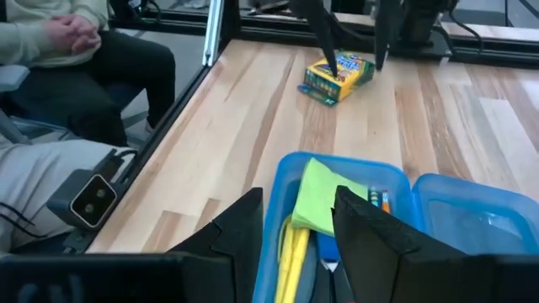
Operator: From where the camera sits, is the yellow-green crayon box at (326, 88) closer or farther than the yellow marker at (301, 232)?
Robot: farther
Operator: Is the gripper located right or left of the yellow marker at (301, 232) in the camera view?
Robot: left
Operator: With respect to the yellow-green crayon box at (326, 88), does the yellow marker at (301, 232) appear down or up in the frame?
Robot: down
Operator: Please indicate whether the gripper jaws are to the right or left of the yellow-green crayon box at (326, 88) in the image.
Robot: left
